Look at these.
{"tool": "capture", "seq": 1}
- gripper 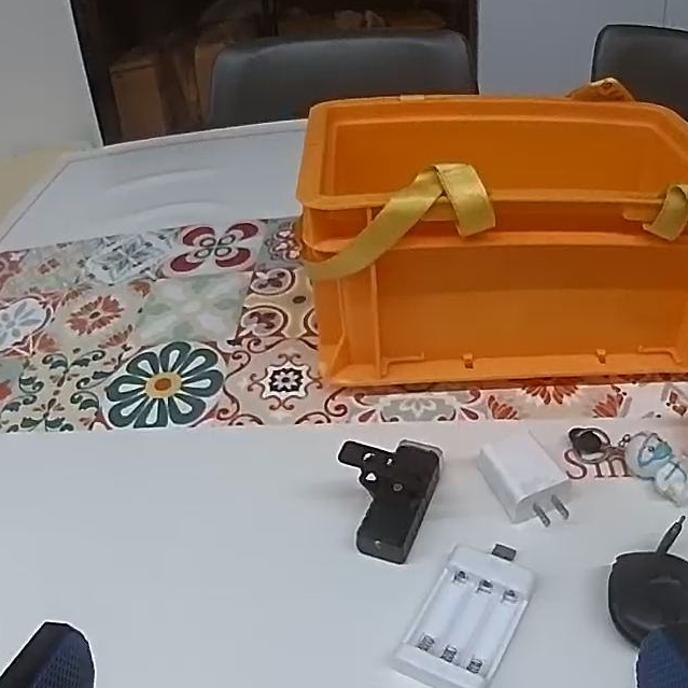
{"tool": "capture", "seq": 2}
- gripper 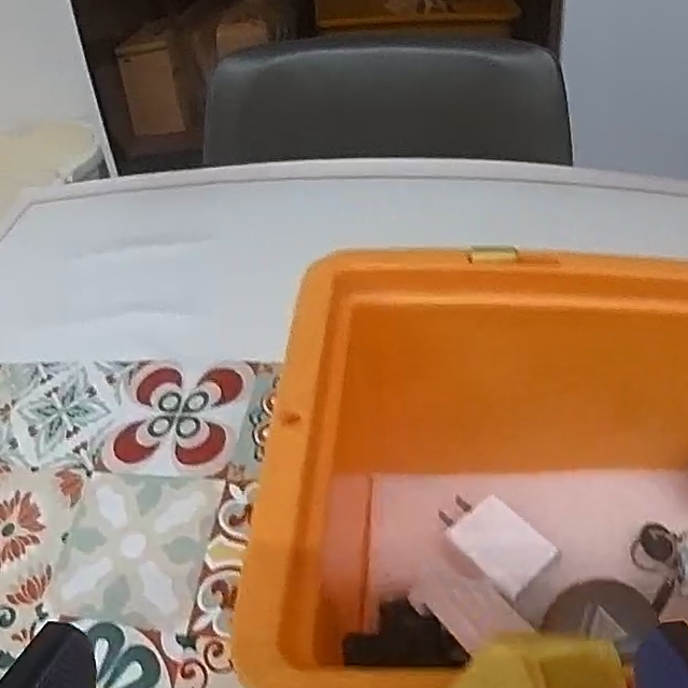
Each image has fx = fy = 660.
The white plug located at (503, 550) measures 0.046 m across.
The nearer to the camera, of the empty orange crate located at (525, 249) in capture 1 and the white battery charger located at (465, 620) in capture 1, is the white battery charger.
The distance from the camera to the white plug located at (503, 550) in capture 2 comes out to 0.304 m.
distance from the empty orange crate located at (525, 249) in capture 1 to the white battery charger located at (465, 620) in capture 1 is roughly 0.216 m
